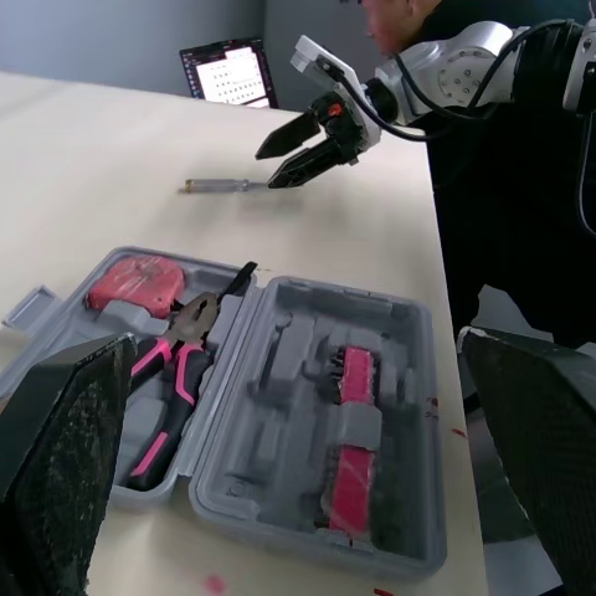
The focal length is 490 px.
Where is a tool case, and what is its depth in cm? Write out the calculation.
Position in the image: (266, 431)
Edges: (138, 388), (439, 447)
Size in pixels = √((439 - 138)² + (447 - 388)²) = 307 px
Real size ≈ 16.7 cm
Depth = focal length · real size / size in pixels = 490 · 16.7 / 307 = 26.7 cm
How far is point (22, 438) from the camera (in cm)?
6.1
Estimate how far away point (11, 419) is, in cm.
6.4
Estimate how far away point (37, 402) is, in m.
0.066
